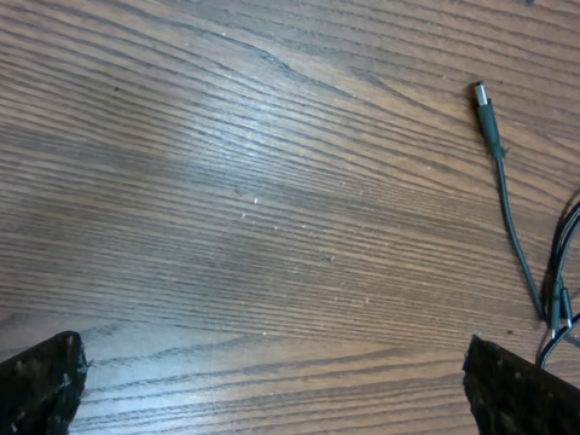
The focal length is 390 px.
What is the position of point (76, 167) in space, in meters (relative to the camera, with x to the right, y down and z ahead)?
(-0.104, -0.025, 0.189)

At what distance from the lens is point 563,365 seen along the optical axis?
1.041 feet

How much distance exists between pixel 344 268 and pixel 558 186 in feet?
0.566

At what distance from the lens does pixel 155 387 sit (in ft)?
0.720

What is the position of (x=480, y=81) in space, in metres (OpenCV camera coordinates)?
(0.120, -0.086, 0.248)

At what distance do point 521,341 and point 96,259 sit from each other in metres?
0.301

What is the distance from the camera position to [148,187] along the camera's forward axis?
0.657 feet

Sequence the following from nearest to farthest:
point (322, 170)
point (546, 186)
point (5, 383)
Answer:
point (5, 383) < point (322, 170) < point (546, 186)

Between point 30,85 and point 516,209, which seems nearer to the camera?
point 30,85

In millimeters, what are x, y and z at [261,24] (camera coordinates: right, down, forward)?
(-15, -100, 204)

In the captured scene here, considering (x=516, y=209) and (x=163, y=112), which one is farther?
(x=516, y=209)

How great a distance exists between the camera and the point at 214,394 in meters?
0.231

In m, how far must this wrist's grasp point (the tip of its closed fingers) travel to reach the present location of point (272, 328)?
0.144

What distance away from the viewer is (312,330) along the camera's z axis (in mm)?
243

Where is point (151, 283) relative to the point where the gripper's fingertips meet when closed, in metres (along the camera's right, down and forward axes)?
(-0.071, 0.001, 0.114)

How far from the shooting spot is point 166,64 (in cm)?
19.3

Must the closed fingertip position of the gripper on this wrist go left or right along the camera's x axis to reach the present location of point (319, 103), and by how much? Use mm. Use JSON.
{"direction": "right", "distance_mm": 19}

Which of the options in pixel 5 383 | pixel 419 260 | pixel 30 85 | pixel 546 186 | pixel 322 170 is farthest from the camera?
pixel 546 186

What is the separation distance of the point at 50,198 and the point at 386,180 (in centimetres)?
18.4

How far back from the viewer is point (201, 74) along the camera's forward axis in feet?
0.653

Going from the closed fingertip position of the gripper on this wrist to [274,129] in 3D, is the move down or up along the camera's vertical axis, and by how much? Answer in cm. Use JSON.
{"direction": "up", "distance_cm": 8.2}

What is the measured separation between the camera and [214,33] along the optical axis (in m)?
0.197

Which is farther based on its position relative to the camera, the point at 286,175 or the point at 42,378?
the point at 286,175

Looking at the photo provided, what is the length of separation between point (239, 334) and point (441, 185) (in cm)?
15.6

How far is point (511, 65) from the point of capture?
0.254m

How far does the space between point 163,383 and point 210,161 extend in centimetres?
12.8

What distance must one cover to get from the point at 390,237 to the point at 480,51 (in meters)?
0.128
